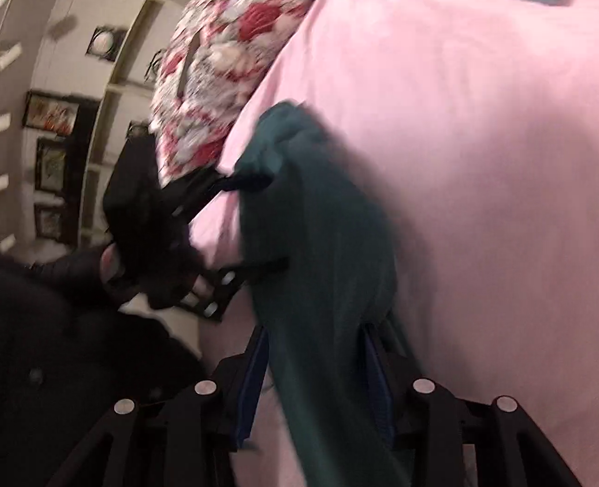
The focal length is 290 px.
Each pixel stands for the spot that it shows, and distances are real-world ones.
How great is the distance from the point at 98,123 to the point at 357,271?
193.9 cm

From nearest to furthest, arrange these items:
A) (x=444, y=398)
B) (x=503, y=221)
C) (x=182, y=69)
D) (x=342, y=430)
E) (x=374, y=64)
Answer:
(x=444, y=398), (x=503, y=221), (x=342, y=430), (x=374, y=64), (x=182, y=69)

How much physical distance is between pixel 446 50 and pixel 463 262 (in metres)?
0.154

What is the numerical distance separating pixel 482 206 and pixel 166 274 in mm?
223

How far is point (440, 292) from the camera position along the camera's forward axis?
132mm

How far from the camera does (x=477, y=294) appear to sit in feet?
0.380

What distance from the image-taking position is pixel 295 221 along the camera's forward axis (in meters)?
0.216

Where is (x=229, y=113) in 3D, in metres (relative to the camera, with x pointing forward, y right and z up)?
(0.438, -0.119, 0.219)

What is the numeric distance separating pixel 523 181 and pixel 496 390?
10.1 cm

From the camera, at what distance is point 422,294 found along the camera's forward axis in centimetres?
14.0

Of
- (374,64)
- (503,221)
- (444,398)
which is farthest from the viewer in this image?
(374,64)

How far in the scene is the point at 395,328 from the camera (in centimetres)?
14.6

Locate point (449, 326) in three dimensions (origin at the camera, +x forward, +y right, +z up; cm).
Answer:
(12.3, 7.4, -4.1)

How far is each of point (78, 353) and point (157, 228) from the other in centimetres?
18.1

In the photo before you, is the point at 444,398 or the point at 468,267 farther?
the point at 468,267

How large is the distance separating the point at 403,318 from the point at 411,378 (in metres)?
0.073

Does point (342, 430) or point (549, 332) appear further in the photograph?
point (342, 430)

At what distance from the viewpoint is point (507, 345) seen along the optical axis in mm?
97

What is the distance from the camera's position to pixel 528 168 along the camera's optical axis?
10.3cm

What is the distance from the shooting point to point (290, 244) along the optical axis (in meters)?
0.213

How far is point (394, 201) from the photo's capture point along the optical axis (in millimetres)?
172

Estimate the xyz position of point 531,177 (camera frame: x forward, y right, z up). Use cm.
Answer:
(10.2, 11.1, 3.4)

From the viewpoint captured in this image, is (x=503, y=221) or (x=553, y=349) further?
(x=503, y=221)
